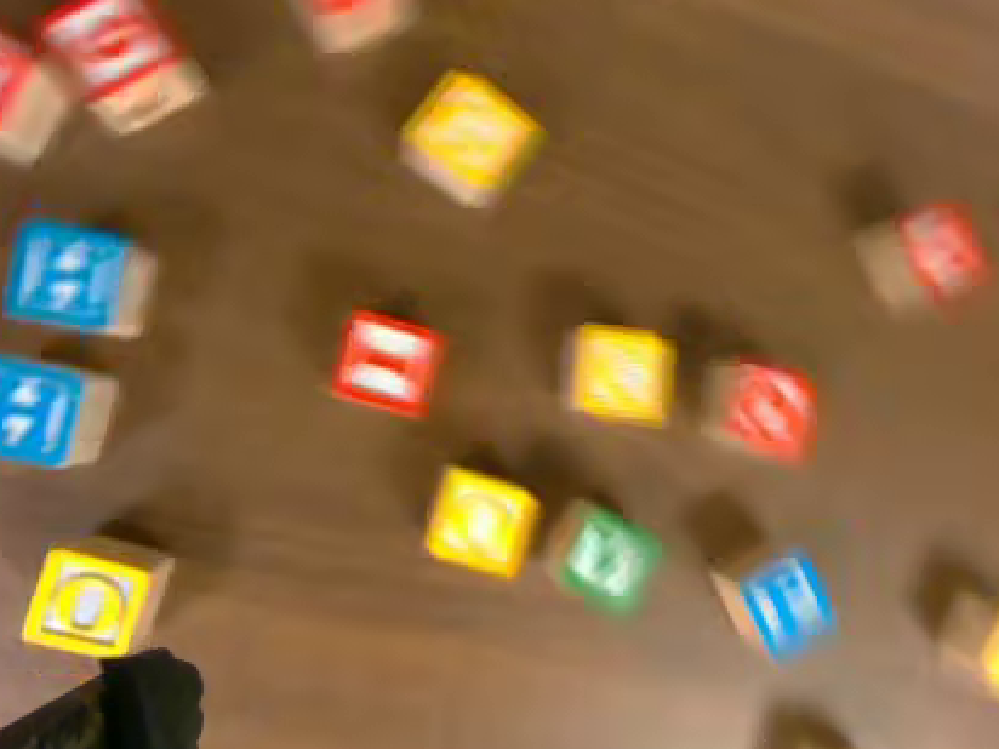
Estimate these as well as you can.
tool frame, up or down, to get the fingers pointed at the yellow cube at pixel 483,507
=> down
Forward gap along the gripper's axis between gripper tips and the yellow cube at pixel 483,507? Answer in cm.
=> approximately 16.4 cm
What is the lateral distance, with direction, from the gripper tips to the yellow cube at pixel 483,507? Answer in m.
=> left 0.036 m
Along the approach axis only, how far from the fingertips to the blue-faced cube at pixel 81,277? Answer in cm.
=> approximately 17.1 cm
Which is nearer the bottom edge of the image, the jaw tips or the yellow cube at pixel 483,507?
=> the jaw tips
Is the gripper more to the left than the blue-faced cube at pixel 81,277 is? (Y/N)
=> N
